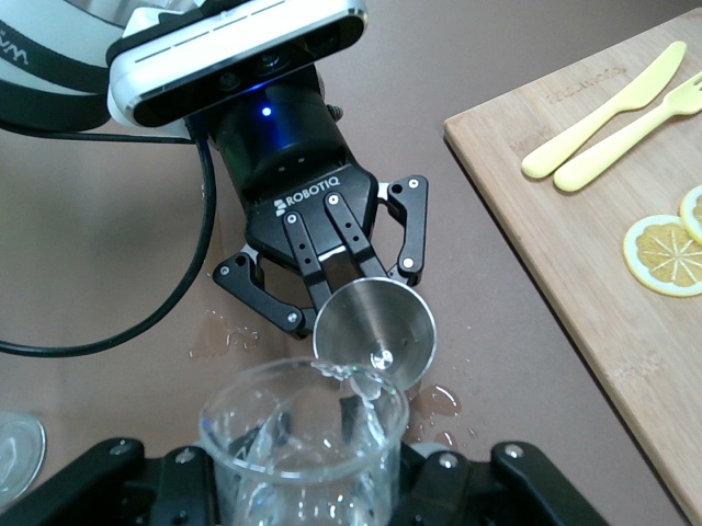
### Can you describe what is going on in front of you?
Another robot arm with a black Robotiq gripper is holding a metal cup next to a clear container that is between my own black gripper fingers. There are small puddles of liquid on the brownish-grey table. On the right, a wooden board holds a yellow knife, a yellow fork and citrus slices.

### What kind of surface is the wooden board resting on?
It is resting on a plain, brownish-grey tabletop.

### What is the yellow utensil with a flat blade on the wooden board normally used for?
It is a knife, normally used for cutting or spreading food.

### the surface at x=176, y=232 or the jigger bowl @ x=375, y=329 nearer to camera
jigger bowl @ x=375, y=329

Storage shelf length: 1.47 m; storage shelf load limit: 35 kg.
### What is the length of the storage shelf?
1.47 m

